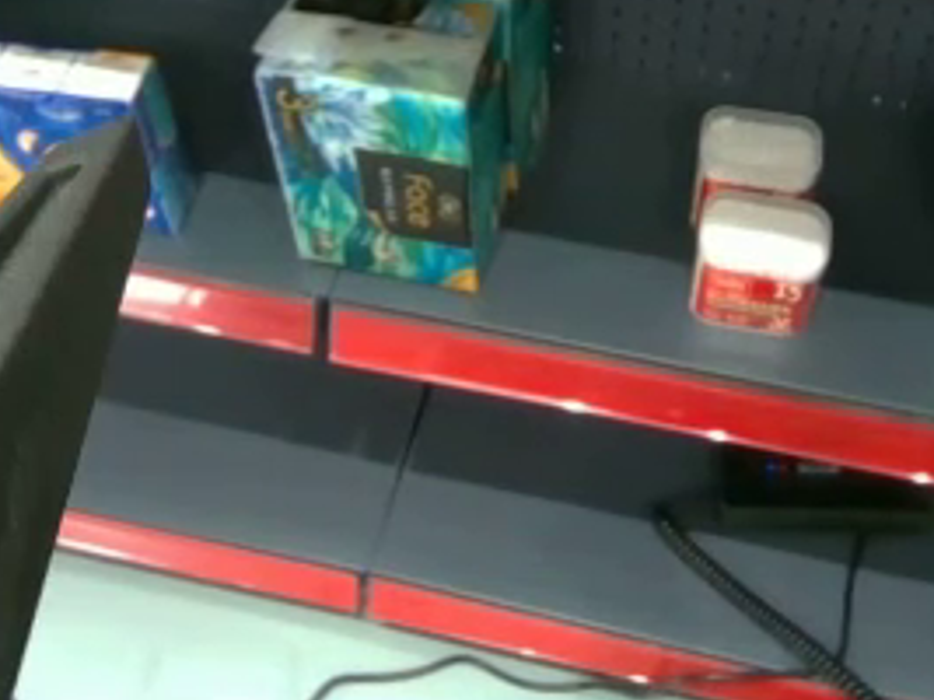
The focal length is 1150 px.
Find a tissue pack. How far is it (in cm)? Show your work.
Location: (379, 75)
Endpoints: (269, 126), (502, 142)
Size in pixels = √((502 - 269)² + (142 - 126)²) = 234 px
Physical size ≈ 14.5 cm
Depth = focal length × physical size / size in pixels = 1150 × 14.5 / 234 = 71.3 cm
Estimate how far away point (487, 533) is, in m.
1.03
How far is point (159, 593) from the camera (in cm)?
106.4
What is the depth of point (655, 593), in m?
1.01
